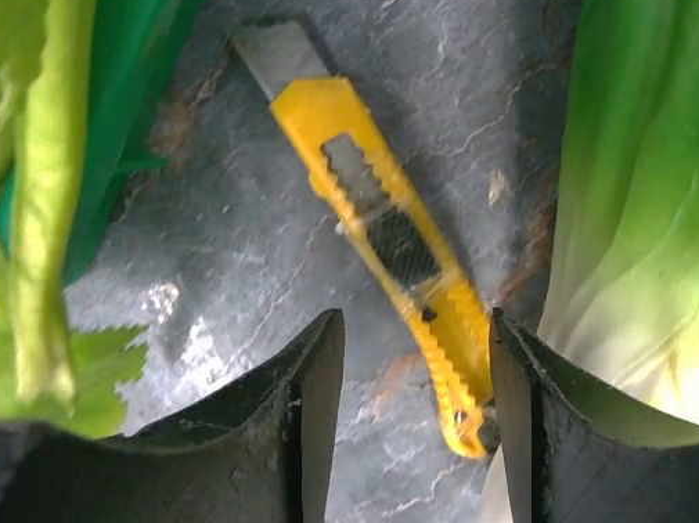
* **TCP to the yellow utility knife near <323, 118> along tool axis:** 43 mm
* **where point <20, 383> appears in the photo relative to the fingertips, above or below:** below
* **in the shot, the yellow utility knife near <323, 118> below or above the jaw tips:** above
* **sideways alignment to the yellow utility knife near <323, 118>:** left 25 mm
